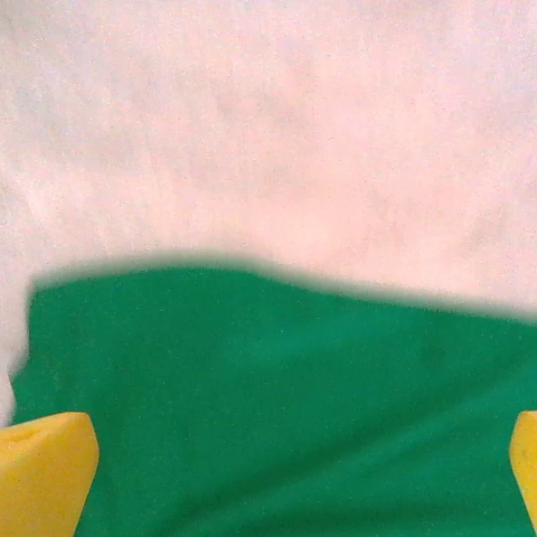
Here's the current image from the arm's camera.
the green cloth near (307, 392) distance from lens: 19.3 centimeters
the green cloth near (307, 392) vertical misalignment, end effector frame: down: 6.1 centimeters
